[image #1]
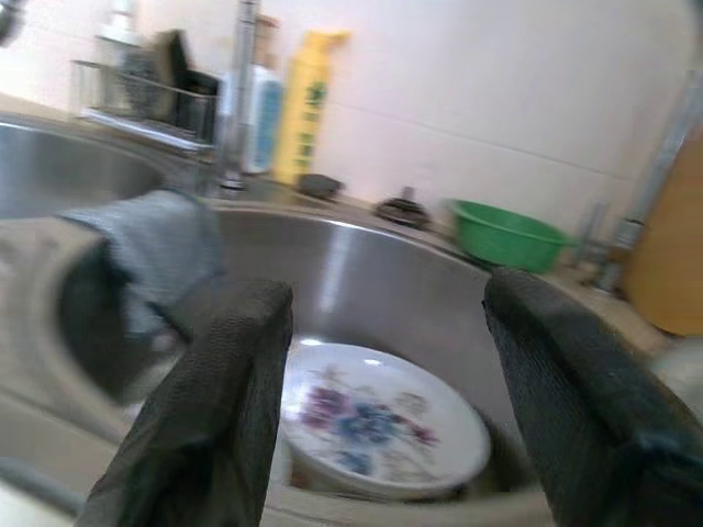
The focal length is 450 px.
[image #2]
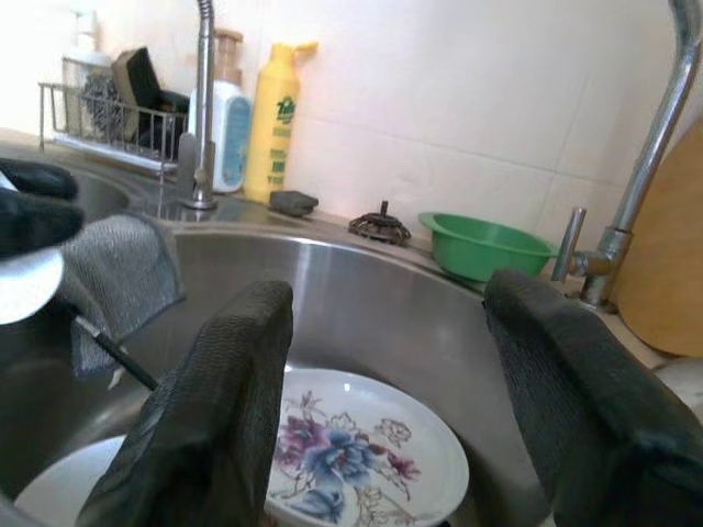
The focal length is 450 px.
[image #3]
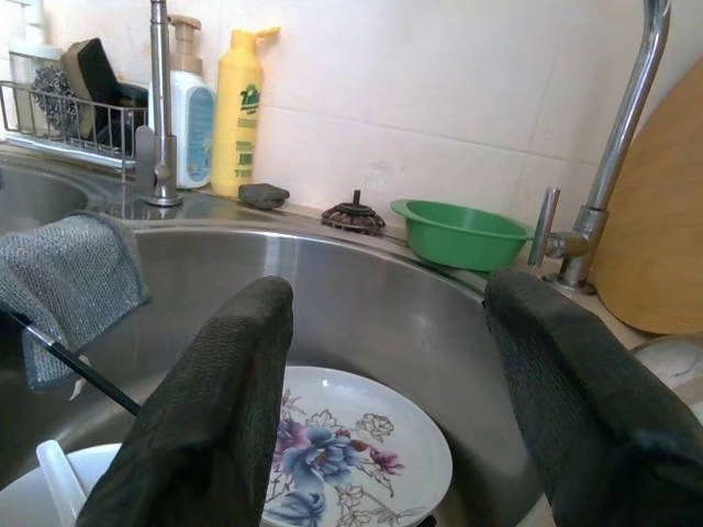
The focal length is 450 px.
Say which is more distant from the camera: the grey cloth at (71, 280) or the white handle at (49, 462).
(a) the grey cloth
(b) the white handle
a
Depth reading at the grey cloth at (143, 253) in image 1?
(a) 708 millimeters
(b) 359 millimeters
b
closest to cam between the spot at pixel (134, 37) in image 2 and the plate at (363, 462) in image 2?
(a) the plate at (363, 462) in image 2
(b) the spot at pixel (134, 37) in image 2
a
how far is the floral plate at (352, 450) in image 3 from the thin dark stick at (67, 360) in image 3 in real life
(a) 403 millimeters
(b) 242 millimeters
b
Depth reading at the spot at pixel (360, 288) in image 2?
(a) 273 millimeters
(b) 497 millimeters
b
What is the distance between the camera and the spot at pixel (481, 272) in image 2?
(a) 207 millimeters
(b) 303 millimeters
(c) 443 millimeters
c
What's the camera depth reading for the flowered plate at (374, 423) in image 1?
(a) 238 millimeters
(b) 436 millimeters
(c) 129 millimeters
b
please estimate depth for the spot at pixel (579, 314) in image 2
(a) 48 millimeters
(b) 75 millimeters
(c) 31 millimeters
b
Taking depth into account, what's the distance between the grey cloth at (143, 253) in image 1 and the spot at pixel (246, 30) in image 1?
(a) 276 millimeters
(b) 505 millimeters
a
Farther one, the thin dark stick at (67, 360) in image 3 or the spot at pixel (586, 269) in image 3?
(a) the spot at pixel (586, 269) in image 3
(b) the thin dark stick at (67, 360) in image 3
a
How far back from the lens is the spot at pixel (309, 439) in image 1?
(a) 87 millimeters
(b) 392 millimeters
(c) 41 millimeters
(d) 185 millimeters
b
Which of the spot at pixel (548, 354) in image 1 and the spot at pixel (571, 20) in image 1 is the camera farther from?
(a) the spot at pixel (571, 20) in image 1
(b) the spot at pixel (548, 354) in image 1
a
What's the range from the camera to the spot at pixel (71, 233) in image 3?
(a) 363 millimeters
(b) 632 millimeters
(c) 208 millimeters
a
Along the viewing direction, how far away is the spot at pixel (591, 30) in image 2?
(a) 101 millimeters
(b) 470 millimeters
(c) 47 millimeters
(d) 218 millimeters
b
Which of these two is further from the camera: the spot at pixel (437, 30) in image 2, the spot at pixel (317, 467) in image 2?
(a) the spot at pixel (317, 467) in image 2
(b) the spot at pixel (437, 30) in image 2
b
